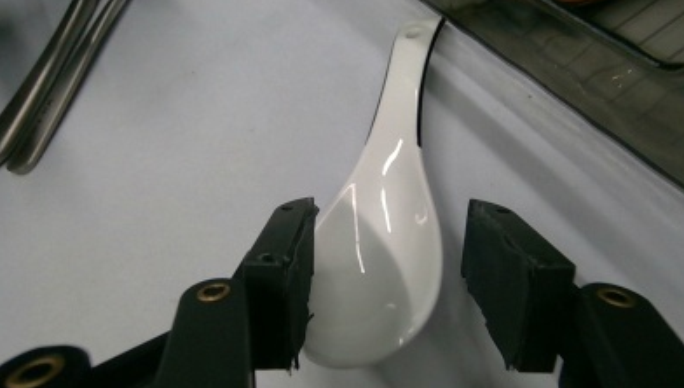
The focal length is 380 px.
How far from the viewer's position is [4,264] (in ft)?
0.499

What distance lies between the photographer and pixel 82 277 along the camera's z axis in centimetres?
14.0

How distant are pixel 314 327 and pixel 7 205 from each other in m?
0.164

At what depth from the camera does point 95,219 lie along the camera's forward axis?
152mm

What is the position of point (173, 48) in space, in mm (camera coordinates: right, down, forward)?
(-83, -72, 190)

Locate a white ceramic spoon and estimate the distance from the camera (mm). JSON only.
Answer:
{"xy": [388, 252], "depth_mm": 88}

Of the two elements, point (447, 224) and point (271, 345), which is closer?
point (271, 345)

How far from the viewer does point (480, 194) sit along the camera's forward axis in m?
0.118

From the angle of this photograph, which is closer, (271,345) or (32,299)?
(271,345)

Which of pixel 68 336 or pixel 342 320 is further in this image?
pixel 68 336

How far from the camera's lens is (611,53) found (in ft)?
0.318

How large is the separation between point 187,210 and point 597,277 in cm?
13.5

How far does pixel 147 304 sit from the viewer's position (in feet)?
0.423

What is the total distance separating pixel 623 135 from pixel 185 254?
145 mm

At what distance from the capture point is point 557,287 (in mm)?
62

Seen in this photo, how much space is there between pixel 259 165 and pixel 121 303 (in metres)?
0.067

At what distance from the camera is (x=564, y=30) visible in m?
0.106

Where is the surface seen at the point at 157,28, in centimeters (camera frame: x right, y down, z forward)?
(-9.6, -8.6, 20.1)
